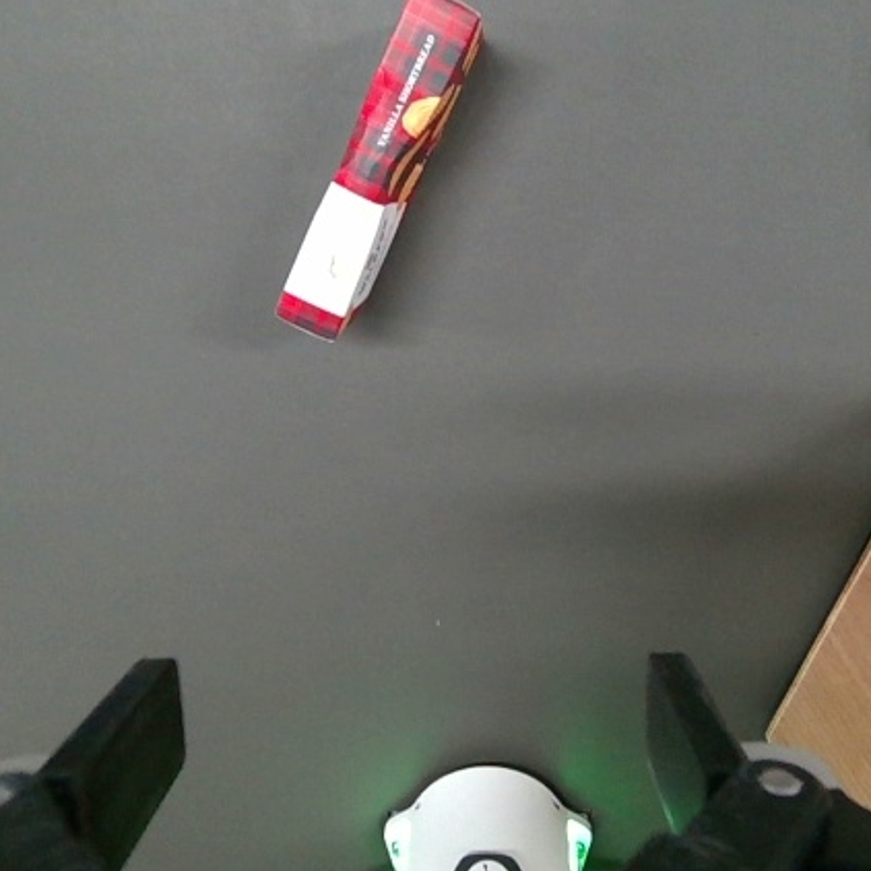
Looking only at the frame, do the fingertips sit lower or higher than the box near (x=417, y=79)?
In the frame, the fingertips appear lower than the box near (x=417, y=79).
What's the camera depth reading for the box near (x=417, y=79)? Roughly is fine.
I'd say 46 cm.
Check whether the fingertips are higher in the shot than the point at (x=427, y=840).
Yes.
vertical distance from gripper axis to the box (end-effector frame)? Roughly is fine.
19 cm up.
